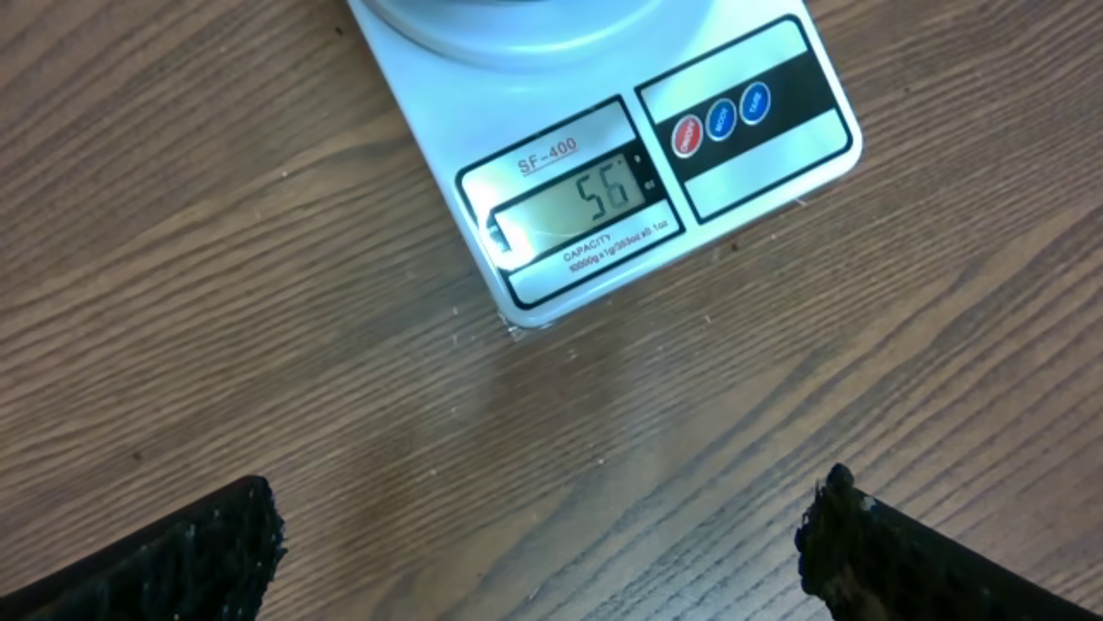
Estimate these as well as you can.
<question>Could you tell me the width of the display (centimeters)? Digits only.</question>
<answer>2.1</answer>
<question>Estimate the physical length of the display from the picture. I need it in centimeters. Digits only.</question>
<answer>5.5</answer>
